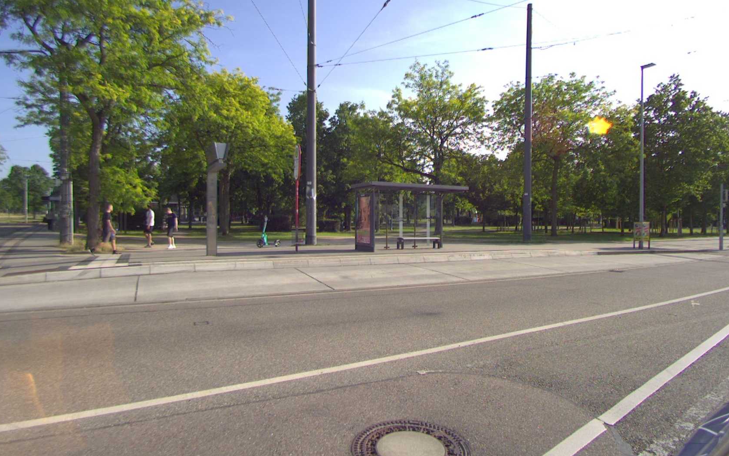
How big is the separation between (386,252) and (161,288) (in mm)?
7553

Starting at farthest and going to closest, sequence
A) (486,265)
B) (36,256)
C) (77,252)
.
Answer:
(77,252) > (36,256) > (486,265)

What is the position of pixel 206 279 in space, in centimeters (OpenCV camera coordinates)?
(-353, 111, 967)

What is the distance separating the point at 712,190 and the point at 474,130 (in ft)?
74.9

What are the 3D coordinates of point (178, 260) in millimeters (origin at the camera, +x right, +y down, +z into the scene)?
(-5010, 834, 11700)

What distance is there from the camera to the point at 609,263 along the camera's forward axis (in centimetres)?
1438

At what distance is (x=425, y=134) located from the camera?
34.9 metres

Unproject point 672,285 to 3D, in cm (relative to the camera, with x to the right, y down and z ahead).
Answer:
(714, 127, 1001)

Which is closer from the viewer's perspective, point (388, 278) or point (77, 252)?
point (388, 278)

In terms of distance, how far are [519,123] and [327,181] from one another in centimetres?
2068

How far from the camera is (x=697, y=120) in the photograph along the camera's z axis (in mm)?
31930

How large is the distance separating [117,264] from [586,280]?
11.7 meters

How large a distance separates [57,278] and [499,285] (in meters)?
9.78

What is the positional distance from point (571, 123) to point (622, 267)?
59.2 ft

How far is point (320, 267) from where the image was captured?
11.8 metres

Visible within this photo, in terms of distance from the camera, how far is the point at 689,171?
1188 inches

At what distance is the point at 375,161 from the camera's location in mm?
34512

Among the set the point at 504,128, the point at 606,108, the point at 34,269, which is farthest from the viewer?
the point at 504,128

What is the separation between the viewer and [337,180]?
47791 mm

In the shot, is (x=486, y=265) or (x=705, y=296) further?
(x=486, y=265)

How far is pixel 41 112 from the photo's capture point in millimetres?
21392

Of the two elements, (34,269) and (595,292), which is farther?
(34,269)

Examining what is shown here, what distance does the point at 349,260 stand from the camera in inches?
503
